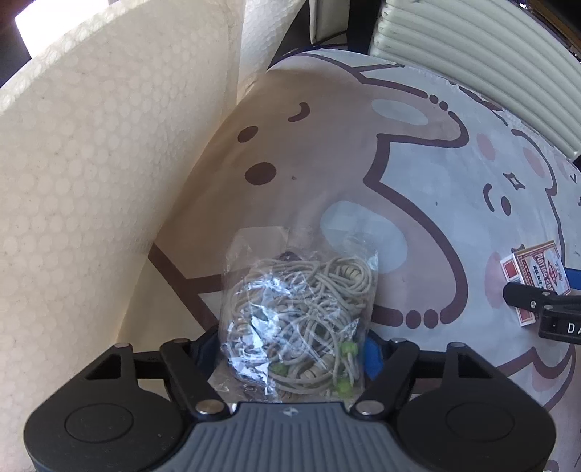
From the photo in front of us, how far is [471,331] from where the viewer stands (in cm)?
15.8

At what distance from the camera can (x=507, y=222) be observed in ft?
0.64

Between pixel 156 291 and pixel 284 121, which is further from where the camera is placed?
pixel 284 121

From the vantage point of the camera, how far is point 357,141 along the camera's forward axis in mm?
216

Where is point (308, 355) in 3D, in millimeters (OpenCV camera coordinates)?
(9, 44, 128)

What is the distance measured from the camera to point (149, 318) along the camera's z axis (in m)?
0.17

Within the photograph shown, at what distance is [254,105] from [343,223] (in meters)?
0.16

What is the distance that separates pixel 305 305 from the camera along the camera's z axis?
13.6cm

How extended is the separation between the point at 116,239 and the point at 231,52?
0.539 feet

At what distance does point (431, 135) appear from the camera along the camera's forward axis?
0.23 meters

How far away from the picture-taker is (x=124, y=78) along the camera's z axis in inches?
3.38

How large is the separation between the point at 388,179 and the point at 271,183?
3.69 inches

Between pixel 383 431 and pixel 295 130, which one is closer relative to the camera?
pixel 383 431

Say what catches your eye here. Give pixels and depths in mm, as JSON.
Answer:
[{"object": "desk", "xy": [418, 174], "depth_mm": 204}]

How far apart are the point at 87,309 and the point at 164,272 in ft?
0.22

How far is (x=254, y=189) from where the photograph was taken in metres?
0.20

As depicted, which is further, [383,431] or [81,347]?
[81,347]

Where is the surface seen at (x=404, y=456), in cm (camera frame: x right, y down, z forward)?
(2.4, 4.0, 4.3)
